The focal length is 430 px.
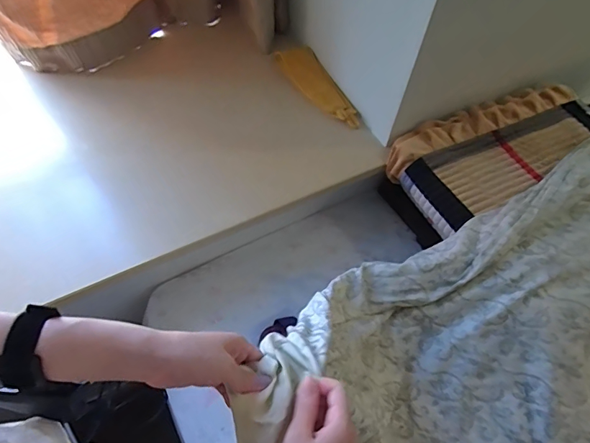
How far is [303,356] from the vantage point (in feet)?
1.386

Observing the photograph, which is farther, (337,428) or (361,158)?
(361,158)

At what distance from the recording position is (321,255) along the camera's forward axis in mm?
932

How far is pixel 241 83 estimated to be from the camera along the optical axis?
102.7 centimetres

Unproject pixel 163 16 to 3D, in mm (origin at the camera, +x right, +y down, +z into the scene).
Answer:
(-334, -522, 1098)

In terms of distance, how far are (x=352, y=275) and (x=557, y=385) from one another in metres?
0.368

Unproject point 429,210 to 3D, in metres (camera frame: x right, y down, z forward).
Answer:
(0.266, -0.022, 0.856)

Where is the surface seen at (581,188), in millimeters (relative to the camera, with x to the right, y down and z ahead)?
(513, -60, 771)

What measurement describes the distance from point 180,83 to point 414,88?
52.9 centimetres

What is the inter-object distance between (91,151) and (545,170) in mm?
920

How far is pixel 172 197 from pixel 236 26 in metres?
0.575

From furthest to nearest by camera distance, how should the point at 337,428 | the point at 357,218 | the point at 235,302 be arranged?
the point at 357,218, the point at 235,302, the point at 337,428

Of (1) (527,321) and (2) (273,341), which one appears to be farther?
(1) (527,321)

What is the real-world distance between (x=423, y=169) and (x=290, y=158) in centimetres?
27.1

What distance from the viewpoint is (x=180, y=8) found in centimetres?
110.6

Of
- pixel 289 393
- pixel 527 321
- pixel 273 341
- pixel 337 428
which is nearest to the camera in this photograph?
pixel 337 428

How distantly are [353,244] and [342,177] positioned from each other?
0.516ft

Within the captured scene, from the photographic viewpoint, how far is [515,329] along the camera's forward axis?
2.324ft

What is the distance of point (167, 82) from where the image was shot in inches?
39.23

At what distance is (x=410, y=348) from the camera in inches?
30.01

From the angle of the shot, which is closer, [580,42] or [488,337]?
[488,337]

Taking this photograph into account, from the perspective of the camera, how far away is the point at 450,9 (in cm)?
67.8

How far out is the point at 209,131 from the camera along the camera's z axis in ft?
3.020
